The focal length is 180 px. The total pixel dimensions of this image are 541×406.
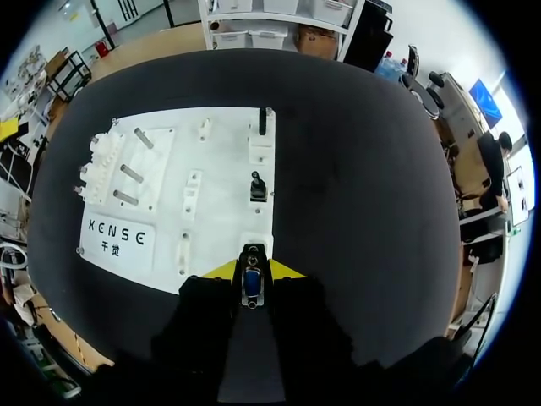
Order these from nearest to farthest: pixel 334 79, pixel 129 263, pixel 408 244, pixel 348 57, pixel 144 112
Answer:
pixel 129 263 → pixel 408 244 → pixel 144 112 → pixel 334 79 → pixel 348 57

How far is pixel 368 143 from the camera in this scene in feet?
0.794

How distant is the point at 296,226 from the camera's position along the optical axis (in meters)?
0.201

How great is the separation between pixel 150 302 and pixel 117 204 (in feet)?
0.451

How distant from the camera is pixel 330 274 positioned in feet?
0.612

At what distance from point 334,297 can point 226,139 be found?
0.239 m

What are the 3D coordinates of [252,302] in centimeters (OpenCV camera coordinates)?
(-0.5, 6.7, 10.1)

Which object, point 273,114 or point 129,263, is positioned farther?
point 273,114

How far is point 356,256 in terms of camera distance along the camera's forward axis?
0.193 m

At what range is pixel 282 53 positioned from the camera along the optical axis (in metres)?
0.303

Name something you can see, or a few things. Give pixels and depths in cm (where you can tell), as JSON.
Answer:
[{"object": "white board", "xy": [224, 161], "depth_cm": 21.0}, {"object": "connector", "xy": [252, 258]}]

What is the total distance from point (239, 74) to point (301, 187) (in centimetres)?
23.8

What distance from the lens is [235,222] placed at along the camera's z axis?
0.192 m

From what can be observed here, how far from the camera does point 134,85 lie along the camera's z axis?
268mm

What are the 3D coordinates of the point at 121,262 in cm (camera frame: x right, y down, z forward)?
(-17.9, 8.4, 16.7)

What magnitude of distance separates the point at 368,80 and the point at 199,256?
0.483 m

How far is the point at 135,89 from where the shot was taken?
0.264 metres

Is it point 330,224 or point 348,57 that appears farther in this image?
point 348,57
